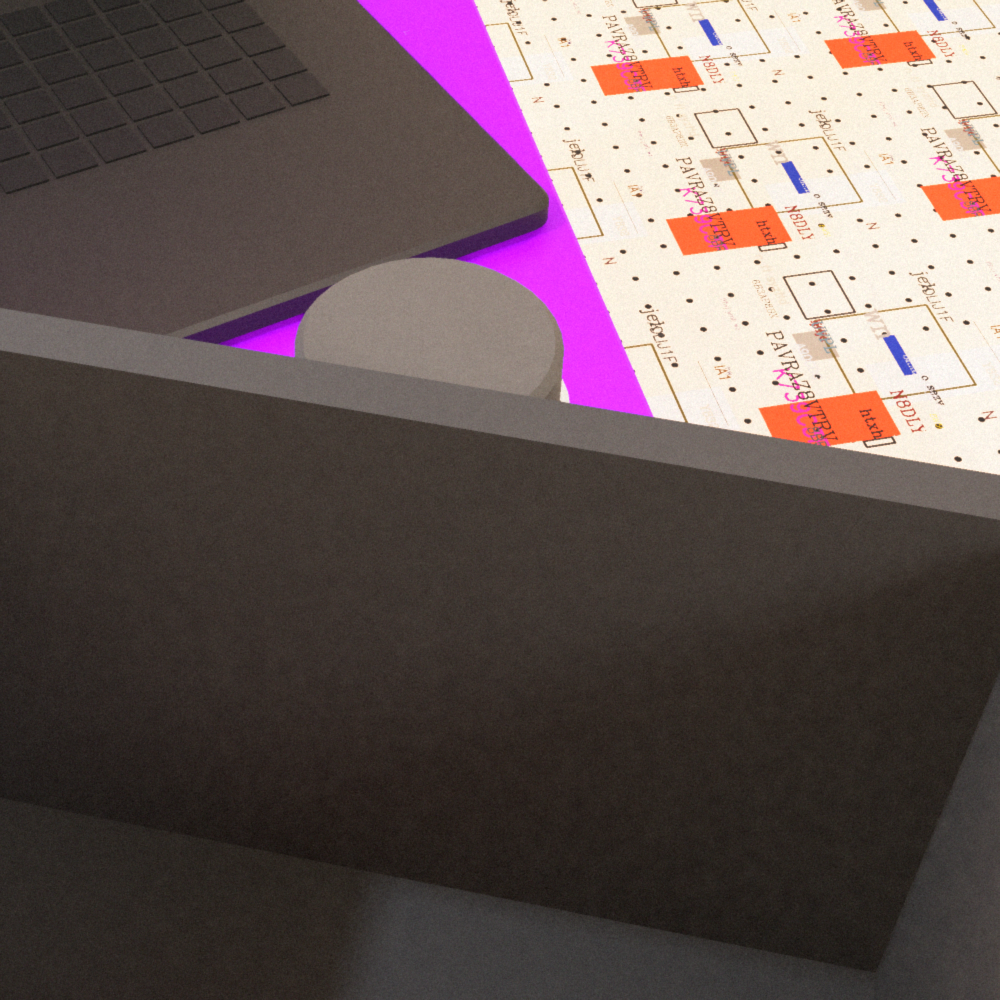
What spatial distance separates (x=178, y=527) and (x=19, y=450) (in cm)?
3.6

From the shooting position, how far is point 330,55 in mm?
685

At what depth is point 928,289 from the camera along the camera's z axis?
62.54 inches

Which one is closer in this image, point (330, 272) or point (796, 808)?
point (796, 808)

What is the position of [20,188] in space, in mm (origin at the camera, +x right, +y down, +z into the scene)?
(-172, -112, 619)

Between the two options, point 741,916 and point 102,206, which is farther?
point 102,206

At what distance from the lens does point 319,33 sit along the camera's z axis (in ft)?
2.280

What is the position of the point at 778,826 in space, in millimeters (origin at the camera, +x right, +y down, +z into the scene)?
(64, 75, 393)

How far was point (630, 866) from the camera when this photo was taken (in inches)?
16.45

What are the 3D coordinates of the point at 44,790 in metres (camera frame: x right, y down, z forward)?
(-0.119, 0.076, 0.449)

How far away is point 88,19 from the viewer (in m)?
0.694

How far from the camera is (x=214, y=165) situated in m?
0.633

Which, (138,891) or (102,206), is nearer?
(138,891)

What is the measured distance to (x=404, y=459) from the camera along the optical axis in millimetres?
329

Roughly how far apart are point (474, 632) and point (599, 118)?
1.455m

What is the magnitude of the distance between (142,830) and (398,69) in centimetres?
34.8

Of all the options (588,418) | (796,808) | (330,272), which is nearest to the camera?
(588,418)

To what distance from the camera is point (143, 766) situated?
1.410 feet

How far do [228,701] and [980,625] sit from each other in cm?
17.2

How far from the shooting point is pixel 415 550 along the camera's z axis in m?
0.348

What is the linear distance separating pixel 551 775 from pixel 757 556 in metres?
0.093

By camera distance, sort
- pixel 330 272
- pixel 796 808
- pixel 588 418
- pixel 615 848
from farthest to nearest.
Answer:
1. pixel 330 272
2. pixel 615 848
3. pixel 796 808
4. pixel 588 418

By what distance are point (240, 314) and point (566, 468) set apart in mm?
283
